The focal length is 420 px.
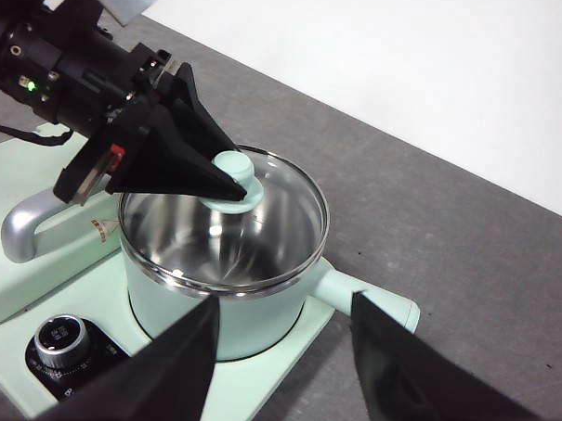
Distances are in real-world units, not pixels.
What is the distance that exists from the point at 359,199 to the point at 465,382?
1.702 ft

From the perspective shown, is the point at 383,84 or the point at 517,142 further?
the point at 383,84

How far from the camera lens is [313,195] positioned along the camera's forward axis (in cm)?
34.6

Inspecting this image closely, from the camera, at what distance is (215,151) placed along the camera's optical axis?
0.31 meters

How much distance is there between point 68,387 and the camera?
0.29 meters

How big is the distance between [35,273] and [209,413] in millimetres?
169

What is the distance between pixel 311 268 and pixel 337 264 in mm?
199

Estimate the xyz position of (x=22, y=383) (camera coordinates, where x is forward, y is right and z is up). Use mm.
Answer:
(289, -177, -119)

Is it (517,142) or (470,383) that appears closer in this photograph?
(470,383)

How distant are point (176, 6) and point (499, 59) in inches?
24.80

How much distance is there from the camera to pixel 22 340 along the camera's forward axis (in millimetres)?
311

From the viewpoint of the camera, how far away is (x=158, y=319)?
30.4 cm

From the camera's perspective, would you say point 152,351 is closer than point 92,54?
Yes

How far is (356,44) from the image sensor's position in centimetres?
69.2

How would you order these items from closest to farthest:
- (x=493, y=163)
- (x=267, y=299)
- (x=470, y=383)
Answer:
(x=470, y=383) → (x=267, y=299) → (x=493, y=163)

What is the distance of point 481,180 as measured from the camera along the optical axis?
0.67 metres

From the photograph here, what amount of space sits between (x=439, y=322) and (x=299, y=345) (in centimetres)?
18.9

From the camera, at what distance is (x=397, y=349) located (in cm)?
8.8

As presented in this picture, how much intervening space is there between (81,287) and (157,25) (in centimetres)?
74.0

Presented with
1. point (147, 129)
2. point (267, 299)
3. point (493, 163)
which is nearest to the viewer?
point (147, 129)

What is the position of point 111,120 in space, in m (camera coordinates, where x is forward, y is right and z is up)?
(0.241, -0.097, 0.052)

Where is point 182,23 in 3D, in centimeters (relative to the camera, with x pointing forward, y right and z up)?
(88.0, -20.6, 39.3)

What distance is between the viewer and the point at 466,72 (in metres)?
0.62
